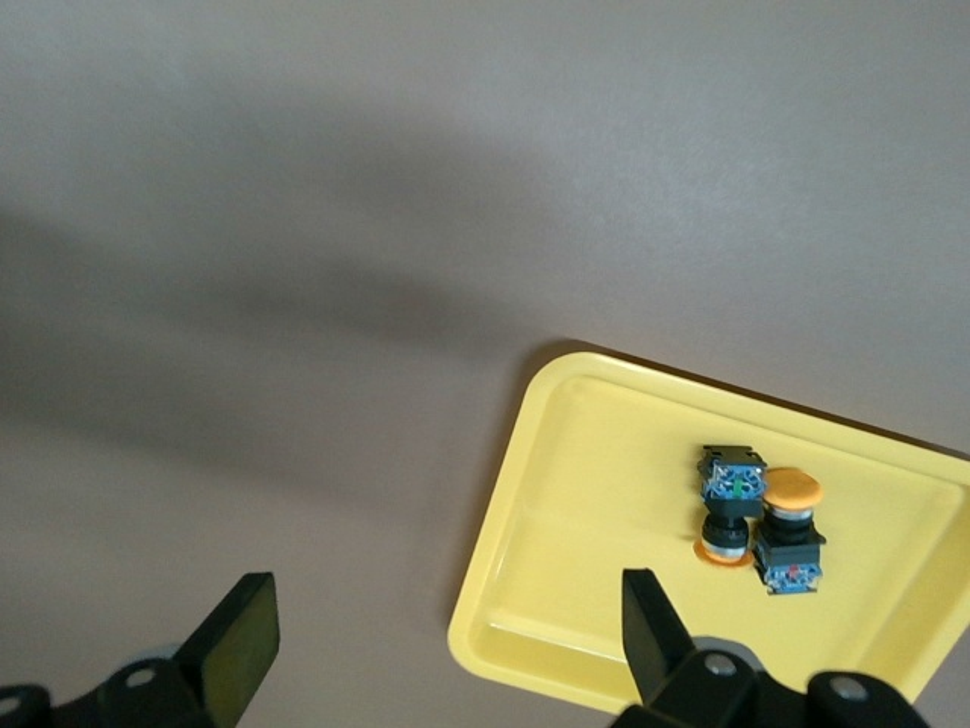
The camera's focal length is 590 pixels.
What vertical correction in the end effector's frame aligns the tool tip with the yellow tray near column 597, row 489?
0.053 m down.
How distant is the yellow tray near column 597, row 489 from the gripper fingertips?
0.260 m.
